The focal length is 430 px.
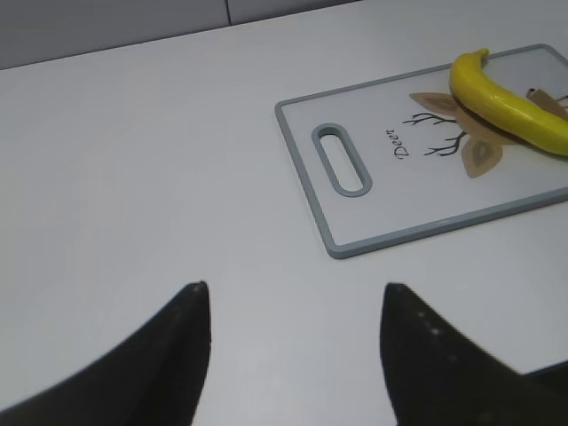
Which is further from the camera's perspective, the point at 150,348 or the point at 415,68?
the point at 415,68

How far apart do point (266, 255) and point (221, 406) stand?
0.131m

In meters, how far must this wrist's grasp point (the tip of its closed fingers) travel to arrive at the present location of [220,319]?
0.259

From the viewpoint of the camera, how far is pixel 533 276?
370 mm

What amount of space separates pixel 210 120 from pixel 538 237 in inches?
14.44

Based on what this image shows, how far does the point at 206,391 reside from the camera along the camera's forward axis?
32.8 centimetres

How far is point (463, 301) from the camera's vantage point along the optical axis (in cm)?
36.0

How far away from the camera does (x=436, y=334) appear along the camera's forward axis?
89mm

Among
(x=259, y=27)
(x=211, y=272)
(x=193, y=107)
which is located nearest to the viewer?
(x=211, y=272)

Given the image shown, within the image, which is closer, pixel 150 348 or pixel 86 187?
pixel 150 348

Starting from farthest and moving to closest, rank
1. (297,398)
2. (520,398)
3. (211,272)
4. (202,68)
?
(202,68) → (211,272) → (297,398) → (520,398)

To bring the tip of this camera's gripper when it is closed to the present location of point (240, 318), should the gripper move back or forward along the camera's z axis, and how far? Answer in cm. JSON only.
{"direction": "forward", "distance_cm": 24.3}

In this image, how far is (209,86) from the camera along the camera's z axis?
0.568m

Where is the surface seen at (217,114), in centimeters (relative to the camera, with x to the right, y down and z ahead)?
(-8.4, -10.4, 53.2)

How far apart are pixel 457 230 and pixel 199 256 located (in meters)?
0.241

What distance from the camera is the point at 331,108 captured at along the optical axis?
0.517m

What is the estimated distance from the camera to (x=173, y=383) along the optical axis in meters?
0.089

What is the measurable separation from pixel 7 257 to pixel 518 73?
59.8 cm

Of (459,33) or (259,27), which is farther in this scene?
(259,27)

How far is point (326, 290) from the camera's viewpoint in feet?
1.227

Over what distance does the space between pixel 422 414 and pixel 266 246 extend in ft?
1.056

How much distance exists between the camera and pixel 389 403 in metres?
0.315

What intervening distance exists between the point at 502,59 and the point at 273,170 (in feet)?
1.099

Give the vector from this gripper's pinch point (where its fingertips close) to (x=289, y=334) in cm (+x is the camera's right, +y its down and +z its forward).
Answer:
(0.1, 7.6, 23.1)

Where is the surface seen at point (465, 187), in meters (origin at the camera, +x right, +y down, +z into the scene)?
(0.175, -0.011, 0.427)

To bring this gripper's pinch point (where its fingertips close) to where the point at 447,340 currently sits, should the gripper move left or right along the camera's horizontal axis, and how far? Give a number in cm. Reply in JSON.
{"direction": "right", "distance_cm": 3.0}

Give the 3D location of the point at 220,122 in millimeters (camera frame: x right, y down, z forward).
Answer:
(-79, -91, 522)
